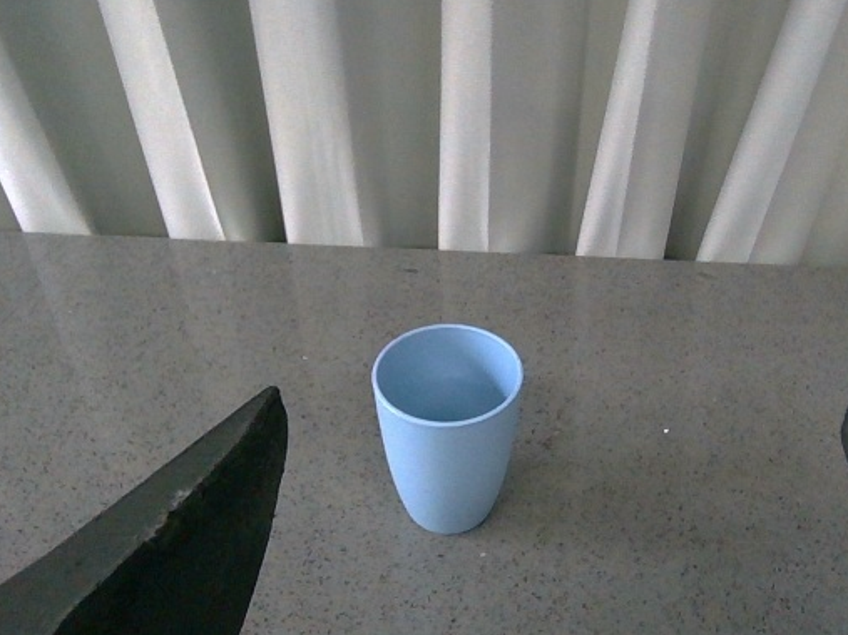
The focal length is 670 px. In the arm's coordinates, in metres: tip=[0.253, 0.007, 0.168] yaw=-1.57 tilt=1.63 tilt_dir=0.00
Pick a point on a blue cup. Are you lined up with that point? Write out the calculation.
Blue cup: pixel (447, 426)
Spot straight below the gripper: below the image
Error right in the image ~ -0.027 m
Error up in the image ~ 0.162 m
Image right, in the arm's axes = (cos(yaw), sin(yaw)) = (cos(-1.57), sin(-1.57)) = (0.001, -1.000)
Image up, in the arm's axes = (-sin(yaw), cos(yaw)) = (1.000, 0.001)
Move = error right * image right + error up * image up = -0.027 * (0.001, -1.000) + 0.162 * (1.000, 0.001) = (0.162, 0.027) m
Goal = tip + move = (0.253, 0.007) + (0.162, 0.027) = (0.415, 0.034) m
Distance to move = sqrt(0.162**2 + 0.027**2) = 0.164 m
Lined up (within 0.02 m)? 0.164 >= 0.02, so no
